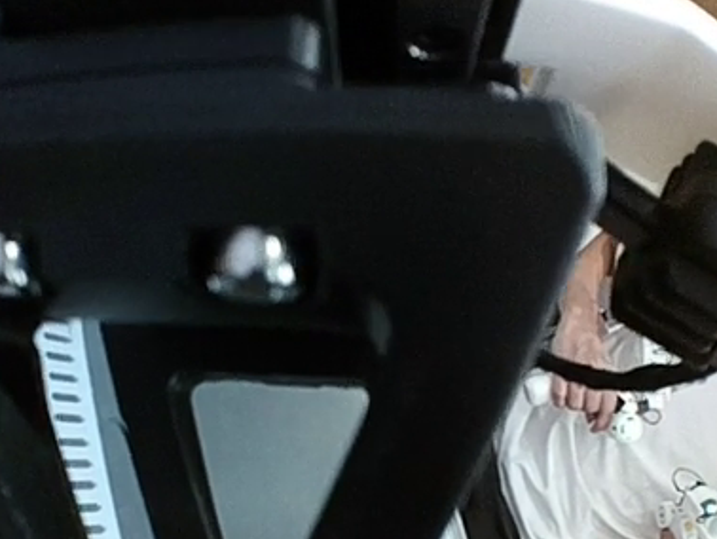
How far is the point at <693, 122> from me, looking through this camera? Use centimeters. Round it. 8 centimeters
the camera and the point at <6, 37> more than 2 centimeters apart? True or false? true
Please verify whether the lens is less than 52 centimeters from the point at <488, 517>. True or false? false
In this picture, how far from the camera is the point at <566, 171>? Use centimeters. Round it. 4 centimeters
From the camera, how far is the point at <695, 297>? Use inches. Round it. 3 inches
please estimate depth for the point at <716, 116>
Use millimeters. 79 millimeters
